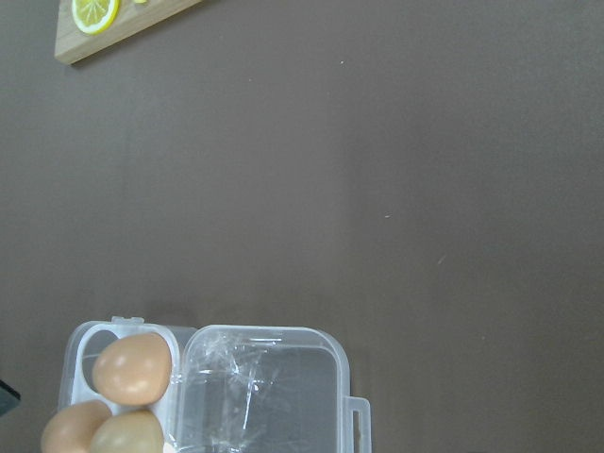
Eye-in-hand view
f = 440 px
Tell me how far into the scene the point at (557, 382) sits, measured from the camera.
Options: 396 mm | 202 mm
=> 202 mm
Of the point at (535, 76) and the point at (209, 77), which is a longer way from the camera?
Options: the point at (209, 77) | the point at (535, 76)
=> the point at (209, 77)
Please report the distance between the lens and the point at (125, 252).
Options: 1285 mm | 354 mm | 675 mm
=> 354 mm
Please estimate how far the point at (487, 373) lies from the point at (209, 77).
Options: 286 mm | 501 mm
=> 286 mm
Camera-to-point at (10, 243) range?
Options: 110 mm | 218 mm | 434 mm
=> 434 mm
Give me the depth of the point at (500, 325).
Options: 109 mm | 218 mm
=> 218 mm
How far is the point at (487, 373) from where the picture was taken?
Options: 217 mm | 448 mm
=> 217 mm
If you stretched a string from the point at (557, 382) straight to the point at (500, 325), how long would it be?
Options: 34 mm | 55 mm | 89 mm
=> 34 mm
